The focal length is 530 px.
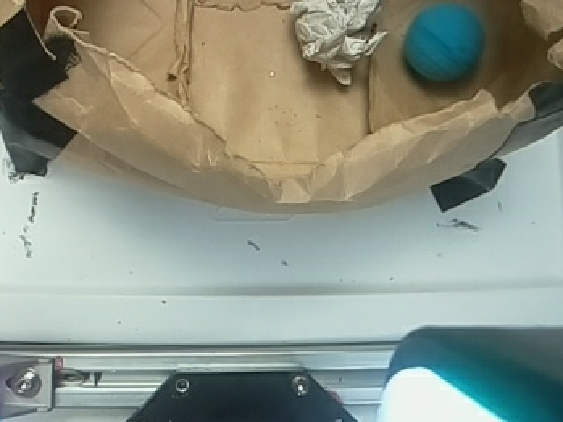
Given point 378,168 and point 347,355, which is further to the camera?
point 347,355

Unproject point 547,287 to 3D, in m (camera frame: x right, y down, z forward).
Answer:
(0.142, 0.041, 0.310)

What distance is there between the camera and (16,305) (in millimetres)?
262

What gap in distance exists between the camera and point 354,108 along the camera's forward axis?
304mm

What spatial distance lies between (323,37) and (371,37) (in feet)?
0.085

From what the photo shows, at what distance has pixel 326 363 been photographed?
0.288 meters

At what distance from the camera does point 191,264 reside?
0.914 ft

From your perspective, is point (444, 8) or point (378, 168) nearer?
point (378, 168)

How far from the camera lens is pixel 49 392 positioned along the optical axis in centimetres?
25.6

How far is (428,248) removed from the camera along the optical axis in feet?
0.986

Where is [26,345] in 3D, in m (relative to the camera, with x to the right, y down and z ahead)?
(-0.133, 0.072, 0.264)

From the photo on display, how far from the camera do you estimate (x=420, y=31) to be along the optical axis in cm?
29.0

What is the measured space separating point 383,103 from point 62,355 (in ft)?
0.705

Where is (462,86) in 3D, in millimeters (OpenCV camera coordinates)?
(97, -67, 303)

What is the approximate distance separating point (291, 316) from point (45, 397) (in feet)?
0.437

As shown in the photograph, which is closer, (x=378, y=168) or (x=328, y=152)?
(x=378, y=168)

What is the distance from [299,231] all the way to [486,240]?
0.101 metres

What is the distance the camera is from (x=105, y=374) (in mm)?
268

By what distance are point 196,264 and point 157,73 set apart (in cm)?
10.6

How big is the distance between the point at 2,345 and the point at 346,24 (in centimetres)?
24.2

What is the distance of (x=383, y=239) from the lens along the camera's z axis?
0.297 m
